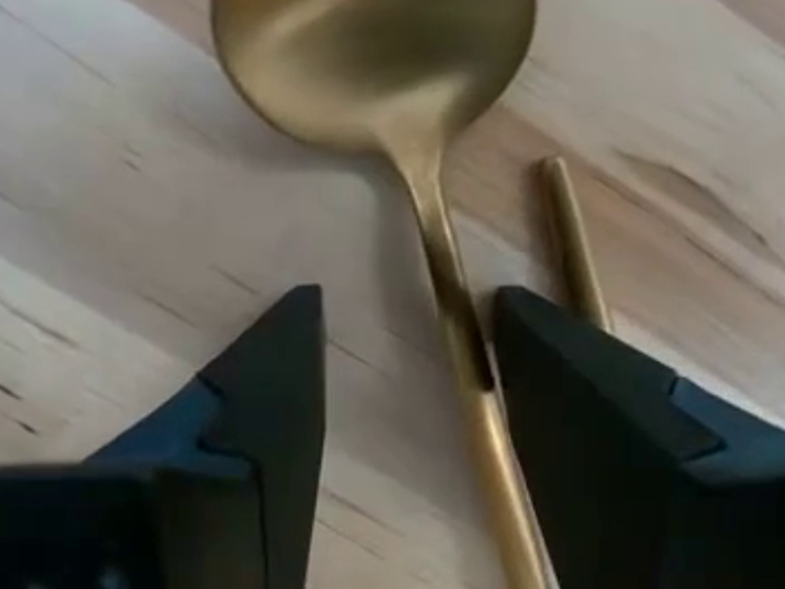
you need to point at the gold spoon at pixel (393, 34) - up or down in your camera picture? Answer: up
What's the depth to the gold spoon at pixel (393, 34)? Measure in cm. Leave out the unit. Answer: 8.2
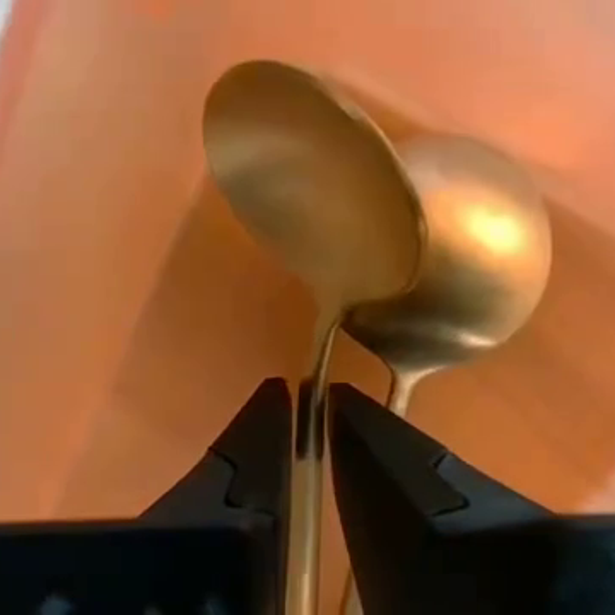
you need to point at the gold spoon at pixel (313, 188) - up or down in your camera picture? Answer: up
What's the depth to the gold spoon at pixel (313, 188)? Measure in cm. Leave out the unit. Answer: 9.2
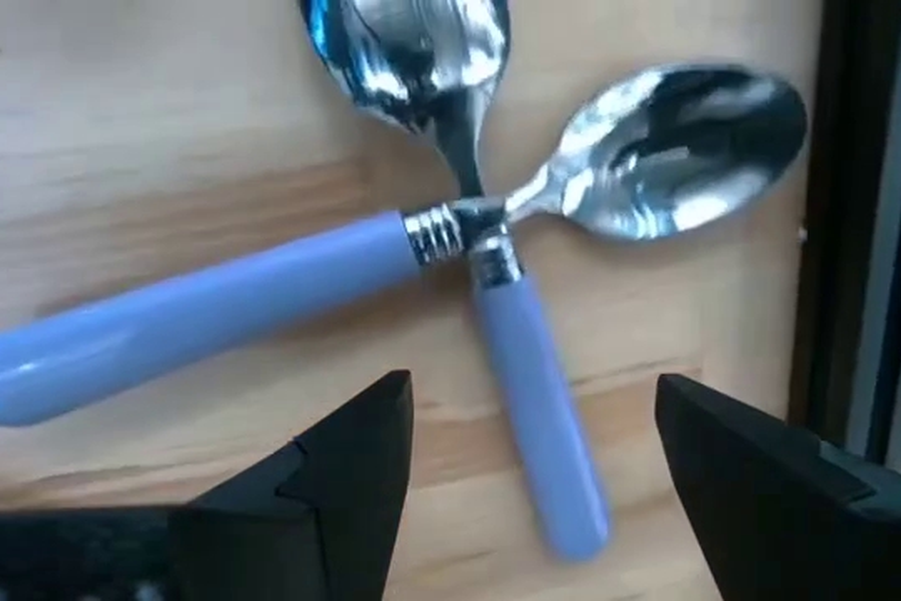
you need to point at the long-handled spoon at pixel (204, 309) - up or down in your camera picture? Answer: up
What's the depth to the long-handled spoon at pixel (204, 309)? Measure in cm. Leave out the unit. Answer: 10.0
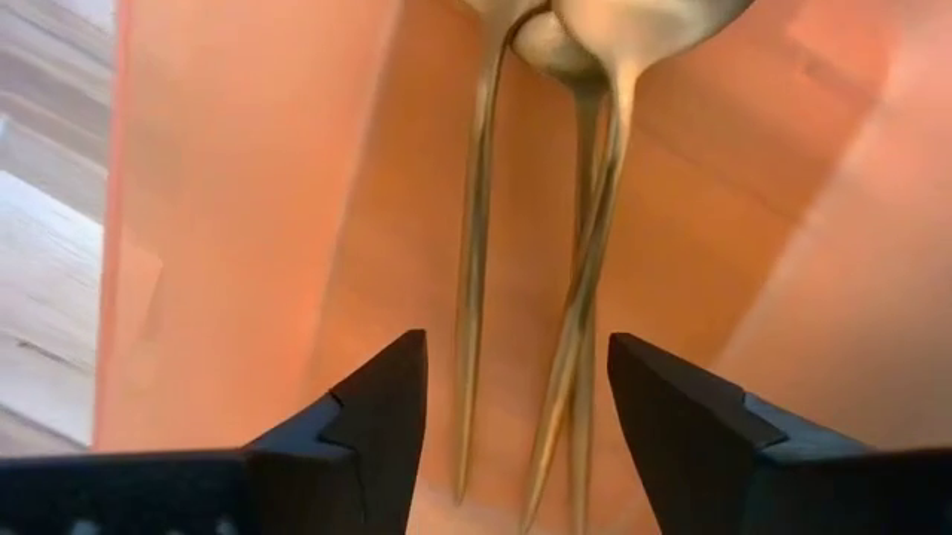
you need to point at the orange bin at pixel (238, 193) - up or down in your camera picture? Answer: up
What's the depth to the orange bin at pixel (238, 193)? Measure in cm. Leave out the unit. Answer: 13.2
